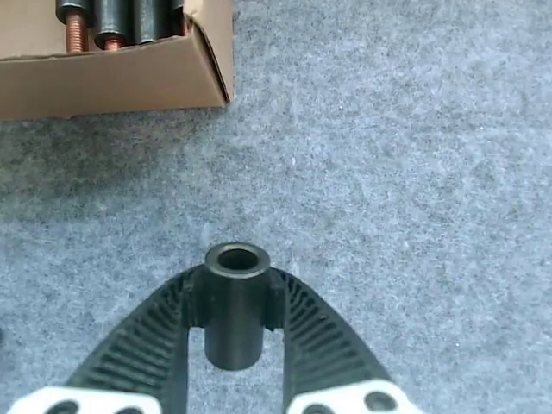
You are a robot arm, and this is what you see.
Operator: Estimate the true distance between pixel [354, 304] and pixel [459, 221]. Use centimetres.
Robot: 5.9 centimetres.
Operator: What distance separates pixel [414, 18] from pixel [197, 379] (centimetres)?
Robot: 19.9 centimetres.
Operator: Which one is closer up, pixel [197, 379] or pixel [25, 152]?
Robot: Pixel [197, 379].
